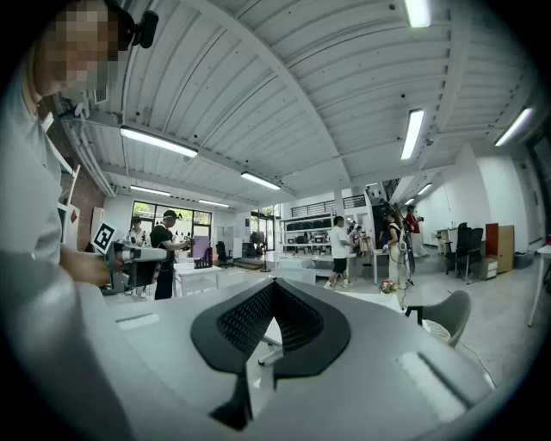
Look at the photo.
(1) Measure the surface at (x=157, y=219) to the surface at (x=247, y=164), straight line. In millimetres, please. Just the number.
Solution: 4655
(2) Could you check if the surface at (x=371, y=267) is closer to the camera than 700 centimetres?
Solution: yes
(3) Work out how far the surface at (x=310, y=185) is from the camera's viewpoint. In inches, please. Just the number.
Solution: 164.4
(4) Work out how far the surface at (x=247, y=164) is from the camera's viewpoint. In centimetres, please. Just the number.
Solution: 288.8
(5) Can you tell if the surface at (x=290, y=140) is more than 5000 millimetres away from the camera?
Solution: no
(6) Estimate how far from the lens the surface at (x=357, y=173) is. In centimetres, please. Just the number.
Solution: 325.3
